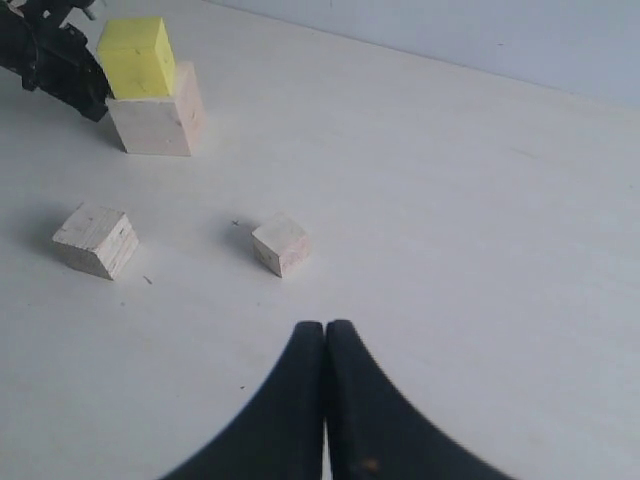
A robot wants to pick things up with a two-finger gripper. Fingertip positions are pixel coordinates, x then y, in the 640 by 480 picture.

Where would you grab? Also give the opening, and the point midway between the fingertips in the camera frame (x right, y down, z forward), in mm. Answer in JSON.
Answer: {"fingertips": [[251, 279], [314, 227]], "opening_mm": 87, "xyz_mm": [-34, 32, 495]}

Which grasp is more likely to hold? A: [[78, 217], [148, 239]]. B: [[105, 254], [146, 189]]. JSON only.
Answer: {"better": "A", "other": "finger_hits_object"}

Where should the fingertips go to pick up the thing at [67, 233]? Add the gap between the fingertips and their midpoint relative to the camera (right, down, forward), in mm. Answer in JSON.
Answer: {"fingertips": [[68, 272], [139, 227]], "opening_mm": 76, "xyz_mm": [-210, 28, 490]}

